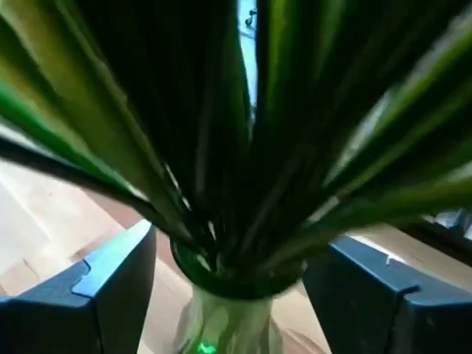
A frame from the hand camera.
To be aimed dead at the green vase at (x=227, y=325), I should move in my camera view down.
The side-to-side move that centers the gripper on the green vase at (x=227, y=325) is 0.003 m to the left.
